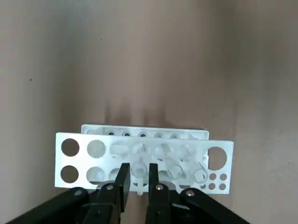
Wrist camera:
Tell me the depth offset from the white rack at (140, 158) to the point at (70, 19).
8.0 cm
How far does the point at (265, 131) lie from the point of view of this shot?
32.5 cm
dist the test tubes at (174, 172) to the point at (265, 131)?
20.9 cm
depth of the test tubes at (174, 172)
22.6 cm
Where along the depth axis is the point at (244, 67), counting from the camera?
31.6 cm
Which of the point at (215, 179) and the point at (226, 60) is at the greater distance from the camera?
the point at (226, 60)
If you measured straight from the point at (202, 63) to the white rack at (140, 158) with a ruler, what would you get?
19.8 cm
